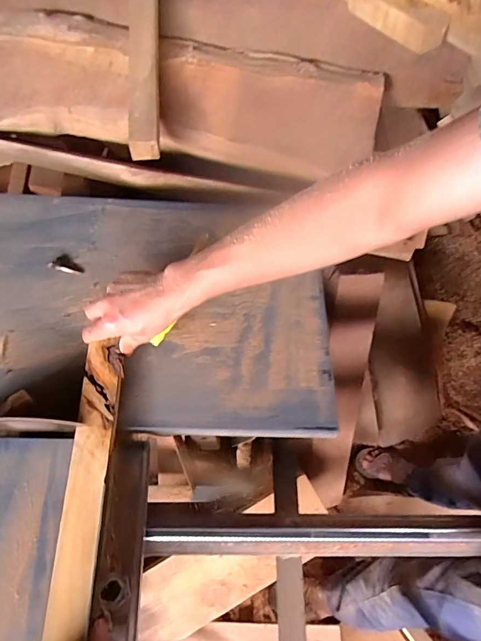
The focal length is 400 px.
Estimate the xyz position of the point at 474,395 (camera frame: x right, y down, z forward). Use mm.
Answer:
(756, 257, 1336)

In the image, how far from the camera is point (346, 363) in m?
0.981

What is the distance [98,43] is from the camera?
32.92 inches

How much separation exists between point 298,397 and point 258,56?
0.689 meters

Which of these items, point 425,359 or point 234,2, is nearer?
point 234,2

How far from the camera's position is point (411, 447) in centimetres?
121.6

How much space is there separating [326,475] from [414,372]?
1.457ft

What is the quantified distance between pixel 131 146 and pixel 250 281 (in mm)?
413

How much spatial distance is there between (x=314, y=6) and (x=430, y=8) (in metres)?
0.235

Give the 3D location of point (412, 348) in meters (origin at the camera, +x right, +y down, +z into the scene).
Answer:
(0.527, 0.099, 1.270)

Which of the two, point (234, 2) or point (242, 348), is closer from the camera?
point (242, 348)

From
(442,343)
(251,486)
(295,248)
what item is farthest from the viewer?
(442,343)

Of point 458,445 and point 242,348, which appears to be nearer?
point 242,348

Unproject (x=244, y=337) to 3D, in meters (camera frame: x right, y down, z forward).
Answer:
(0.004, 0.031, 0.600)

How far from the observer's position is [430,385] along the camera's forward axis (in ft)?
4.244

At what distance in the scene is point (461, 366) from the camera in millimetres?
1366

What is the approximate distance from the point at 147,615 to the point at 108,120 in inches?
42.03

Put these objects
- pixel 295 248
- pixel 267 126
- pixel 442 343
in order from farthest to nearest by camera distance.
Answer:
pixel 442 343 → pixel 267 126 → pixel 295 248

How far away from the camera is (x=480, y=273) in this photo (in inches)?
61.31

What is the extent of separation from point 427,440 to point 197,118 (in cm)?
108.8

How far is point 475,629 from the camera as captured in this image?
51.7 cm

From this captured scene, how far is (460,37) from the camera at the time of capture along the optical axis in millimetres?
732

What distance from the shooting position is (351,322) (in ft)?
3.128
